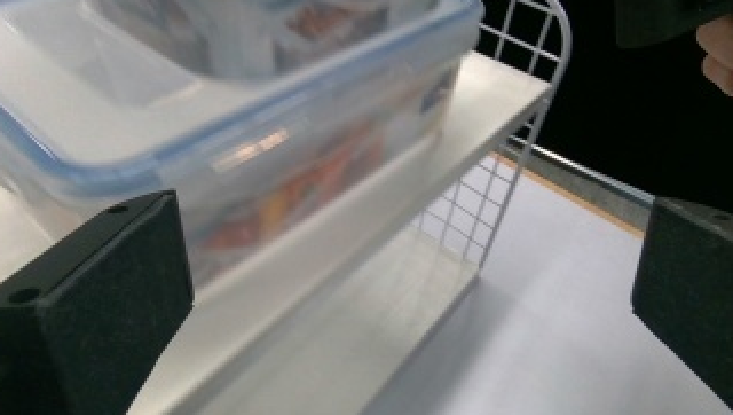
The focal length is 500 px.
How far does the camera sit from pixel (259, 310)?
17.4cm.

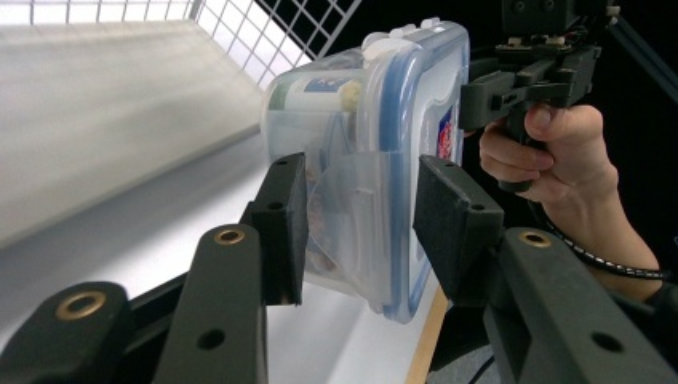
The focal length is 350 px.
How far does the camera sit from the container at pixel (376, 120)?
10.4cm.

